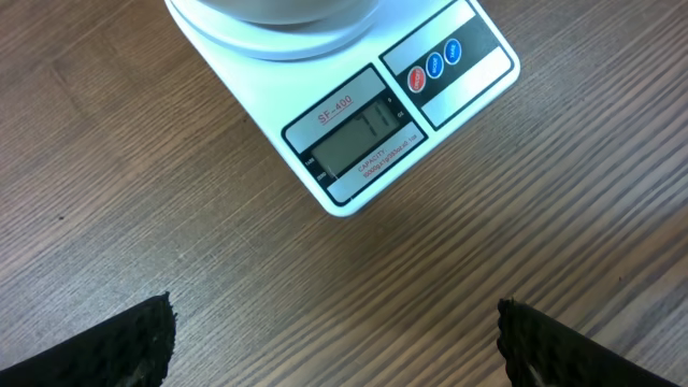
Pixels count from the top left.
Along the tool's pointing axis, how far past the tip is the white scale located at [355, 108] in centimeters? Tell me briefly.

13.2 cm ahead.

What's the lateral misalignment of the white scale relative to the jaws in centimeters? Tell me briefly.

About 0.6 cm right.

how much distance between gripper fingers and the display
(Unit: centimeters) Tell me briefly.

Around 12.4 cm, I'd say.

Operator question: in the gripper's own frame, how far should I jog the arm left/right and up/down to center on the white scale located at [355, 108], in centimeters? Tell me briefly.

It's 0.6 cm right and 2.9 cm up.

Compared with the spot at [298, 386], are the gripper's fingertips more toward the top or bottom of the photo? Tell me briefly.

The gripper's fingertips are closer to the top edge than the spot at [298, 386].

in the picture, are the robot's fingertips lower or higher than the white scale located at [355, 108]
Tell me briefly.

The robot's fingertips are lower in the picture.

